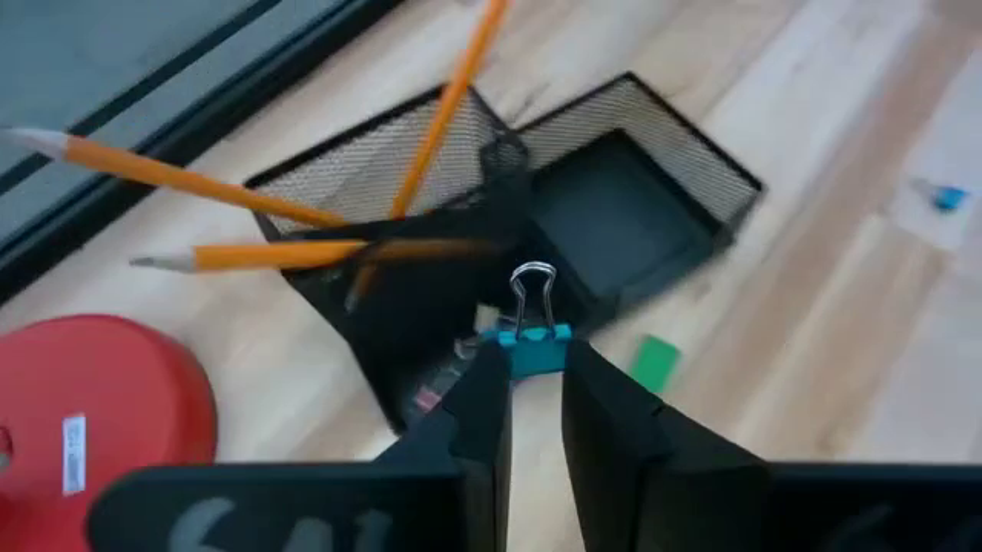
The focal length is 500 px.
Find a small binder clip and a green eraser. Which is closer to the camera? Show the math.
Small binder clip: pixel (533, 345), depth ≈ 10.2 cm
Green eraser: pixel (655, 361), depth ≈ 24.8 cm
Comparison: 10.2 < 24.8
Closer to the camera: small binder clip
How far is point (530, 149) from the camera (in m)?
0.280
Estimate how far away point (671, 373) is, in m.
0.249
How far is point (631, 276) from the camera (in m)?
0.274
